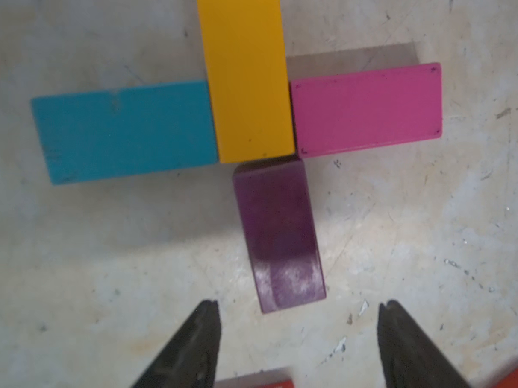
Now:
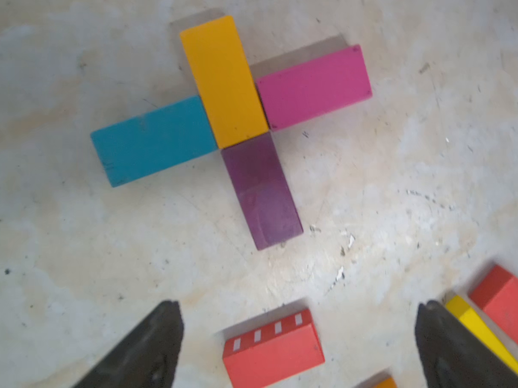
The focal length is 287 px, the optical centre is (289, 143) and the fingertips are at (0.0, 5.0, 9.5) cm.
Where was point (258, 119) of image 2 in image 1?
[284, 134]
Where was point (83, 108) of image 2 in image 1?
[32, 58]
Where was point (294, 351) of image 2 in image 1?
out of view
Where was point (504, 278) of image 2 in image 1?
out of view
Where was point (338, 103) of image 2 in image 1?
[394, 136]
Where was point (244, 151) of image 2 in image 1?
[264, 180]
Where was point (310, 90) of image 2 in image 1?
[361, 110]
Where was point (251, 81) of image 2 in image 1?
[286, 79]
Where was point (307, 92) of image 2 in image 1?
[357, 112]
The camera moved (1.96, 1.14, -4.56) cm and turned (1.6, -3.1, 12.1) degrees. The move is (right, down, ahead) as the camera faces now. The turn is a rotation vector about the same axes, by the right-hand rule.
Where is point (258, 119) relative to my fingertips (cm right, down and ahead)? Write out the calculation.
Match in image 1: (284, 134)
Lens distortion: small
With the camera's turn undone = (284, 134) rotated by (-1.6, 3.1, -12.1) degrees = (298, 142)
Parallax in x = 298 − 258 = 40 px
Pixels from centre = 298 − 289 = 9 px
Depth = (focal length × move right − pixels from centre × move ahead) ÷ parallax = (287 × 1.96 − 9 × (-4.56)) ÷ 40 = (562.52 − (-41.04)) ÷ 40 = 603.56 ÷ 40 = 15.1 cm
Right of the camera = (x − centre x) × depth ÷ focal length = (258 − 289) × 15.1 ÷ 287 = -1.6 cm
Down from the camera = (y − centre y) × depth ÷ focal length = (119 − 143) × 15.1 ÷ 287 = -1.3 cm
Offset = (right, down, depth) − fingertips = (-1.6, -1.3, 15.1) − (0.0, 5.0, 9.5) = (-1.6, -6.3, 5.6) cm
Would closing now pinch that exact spot? no
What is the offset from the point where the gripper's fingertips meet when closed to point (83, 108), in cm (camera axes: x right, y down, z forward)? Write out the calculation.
Match in image 1: (32, 58)
Lens distortion: small
With the camera's turn undone = (32, 58) rotated by (-1.6, 3.1, -12.1) degrees = (49, 121)
Parallax in x = 49 − 83 = -34 px
Pixels from centre = 49 − 289 = -240 px
Depth = (focal length × move right − pixels from centre × move ahead) ÷ parallax = (287 × 1.96 − (-240) × (-4.56)) ÷ (-34) = (562.52 − 1094.4) ÷ (-34) = -531.88 ÷ (-34) = 15.6 cm
Right of the camera = (x − centre x) × depth ÷ focal length = (83 − 289) × 15.6 ÷ 287 = -11.2 cm
Down from the camera = (y − centre y) × depth ÷ focal length = (108 − 143) × 15.6 ÷ 287 = -1.9 cm
Offset = (right, down, depth) − fingertips = (-11.2, -1.9, 15.6) − (0.0, 5.0, 9.5) = (-11.2, -6.9, 6.1) cm
Would closing now pinch that exact spot? no
